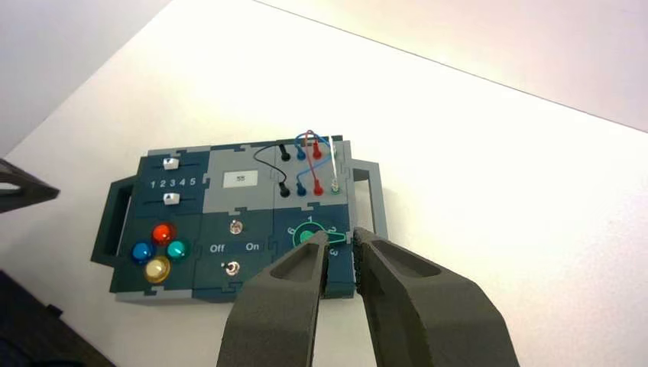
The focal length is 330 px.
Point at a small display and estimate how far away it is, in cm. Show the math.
Position in the image: (245, 180)
Edge pixels: (223, 179), (257, 179)
Apparent size = 257 - 223 = 34 px
Actual size ≈ 4.9 cm
Depth = focal length * actual size / apparent size = 330 * 4.9 / 34 = 47.6 cm
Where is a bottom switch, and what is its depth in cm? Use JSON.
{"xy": [231, 267], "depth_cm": 40.2}
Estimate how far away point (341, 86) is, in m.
0.644
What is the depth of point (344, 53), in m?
0.684
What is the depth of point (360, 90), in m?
0.637
